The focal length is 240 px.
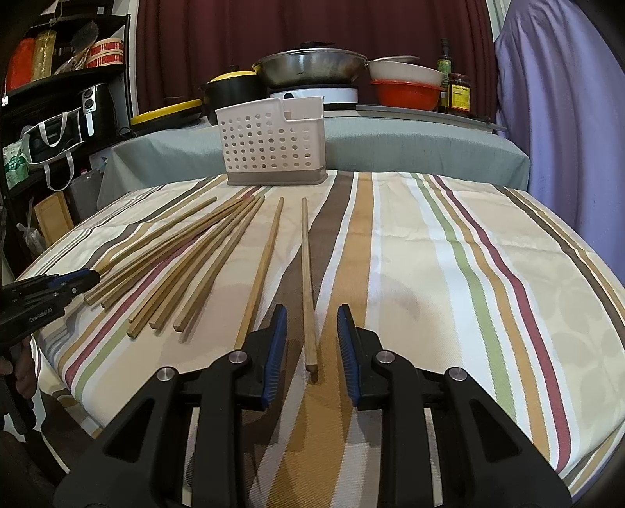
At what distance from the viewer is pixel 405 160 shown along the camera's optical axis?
0.468 meters

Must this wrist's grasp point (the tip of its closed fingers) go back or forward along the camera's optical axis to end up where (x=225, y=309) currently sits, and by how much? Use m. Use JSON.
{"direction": "forward", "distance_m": 0.028}

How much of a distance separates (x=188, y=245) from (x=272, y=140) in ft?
0.731

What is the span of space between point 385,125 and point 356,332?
50.9cm

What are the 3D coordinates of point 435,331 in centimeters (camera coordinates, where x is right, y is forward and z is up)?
(7.5, 12.8, -4.9)

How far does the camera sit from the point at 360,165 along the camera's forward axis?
498mm

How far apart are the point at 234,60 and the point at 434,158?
103.4cm

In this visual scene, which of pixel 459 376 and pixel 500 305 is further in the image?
pixel 500 305

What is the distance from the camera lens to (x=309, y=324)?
13.5 cm

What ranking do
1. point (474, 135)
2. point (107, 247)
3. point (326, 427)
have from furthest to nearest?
1. point (474, 135)
2. point (107, 247)
3. point (326, 427)

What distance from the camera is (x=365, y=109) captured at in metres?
0.505

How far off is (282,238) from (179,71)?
1314 mm

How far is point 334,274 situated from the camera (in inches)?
7.19

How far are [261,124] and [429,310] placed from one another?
0.354 meters

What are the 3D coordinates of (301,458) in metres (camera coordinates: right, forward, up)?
(-0.005, 0.076, -0.089)

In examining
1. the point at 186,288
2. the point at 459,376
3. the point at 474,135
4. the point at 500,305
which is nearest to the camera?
the point at 459,376

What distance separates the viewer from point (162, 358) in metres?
0.120

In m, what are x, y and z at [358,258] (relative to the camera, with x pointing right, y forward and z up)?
(0.038, 0.198, -0.005)

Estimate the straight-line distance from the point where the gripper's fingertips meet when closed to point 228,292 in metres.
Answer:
0.078

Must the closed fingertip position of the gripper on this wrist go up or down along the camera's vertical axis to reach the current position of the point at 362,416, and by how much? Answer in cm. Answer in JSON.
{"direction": "down", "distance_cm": 4.0}

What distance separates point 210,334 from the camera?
0.138 m

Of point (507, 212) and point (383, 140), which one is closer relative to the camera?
point (507, 212)

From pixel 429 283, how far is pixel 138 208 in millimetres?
503

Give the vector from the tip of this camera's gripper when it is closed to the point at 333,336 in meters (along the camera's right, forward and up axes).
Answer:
(0.011, 0.006, -0.013)

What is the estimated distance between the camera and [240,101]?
0.615 m

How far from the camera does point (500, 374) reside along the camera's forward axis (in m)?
0.092
